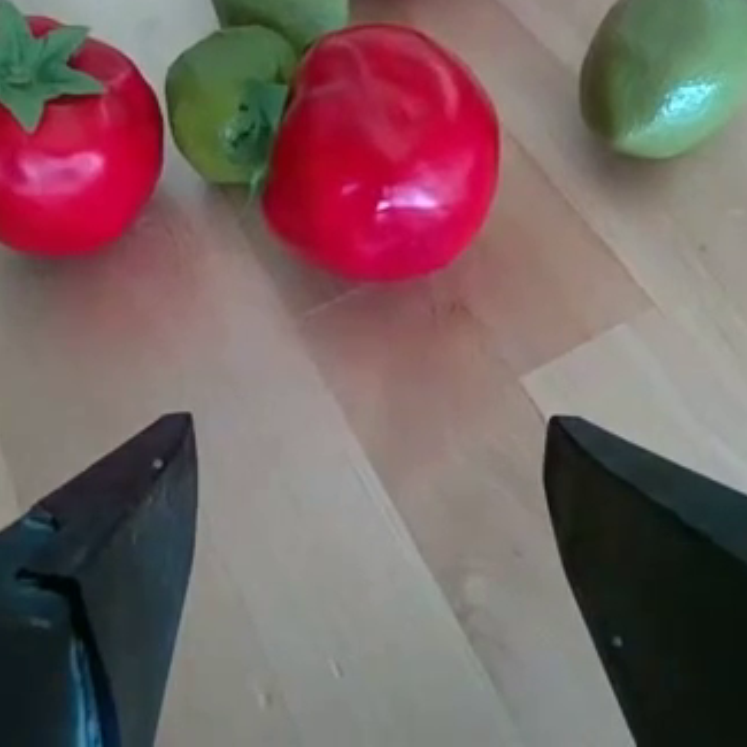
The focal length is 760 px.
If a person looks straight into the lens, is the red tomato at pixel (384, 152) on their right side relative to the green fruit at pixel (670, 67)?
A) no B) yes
B) yes

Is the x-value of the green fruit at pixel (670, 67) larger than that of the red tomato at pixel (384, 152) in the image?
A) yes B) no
A) yes

